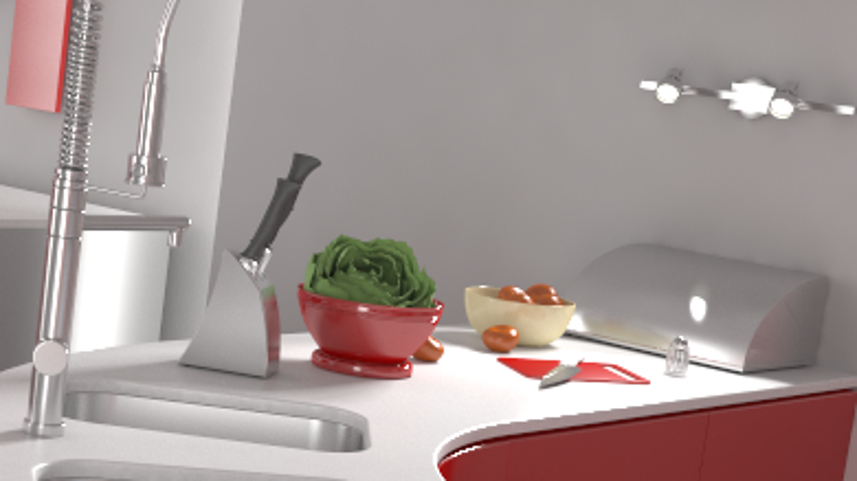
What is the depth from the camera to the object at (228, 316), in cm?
287.2
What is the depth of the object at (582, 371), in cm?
327.1
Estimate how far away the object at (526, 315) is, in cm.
354.4
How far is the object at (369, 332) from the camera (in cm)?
302.2
